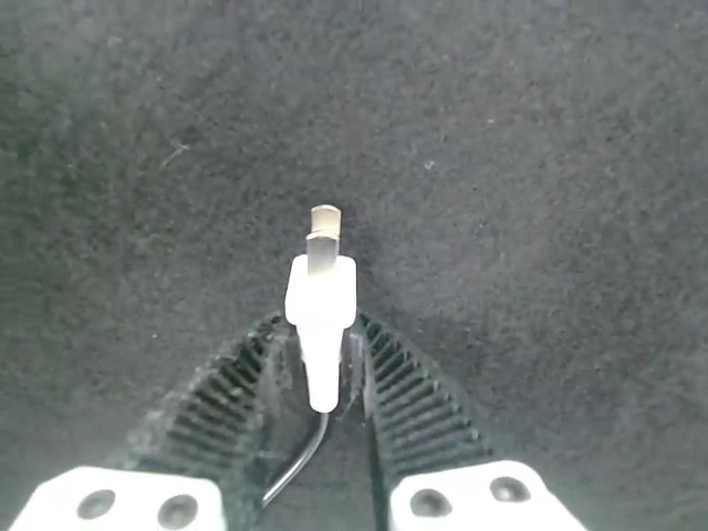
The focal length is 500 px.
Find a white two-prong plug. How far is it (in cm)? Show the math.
Position in the image: (322, 300)
Edge pixels: (284, 301), (355, 314)
Size in the image = sqrt((355 - 284)^2 + (314 - 301)^2) = 72 px
True size ≈ 1.6 cm
Distance = focal length * true size / size in the image = 500 * 1.6 / 72 = 11.1 cm
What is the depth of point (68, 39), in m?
0.100
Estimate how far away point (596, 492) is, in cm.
13.9
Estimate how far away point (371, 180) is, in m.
0.109
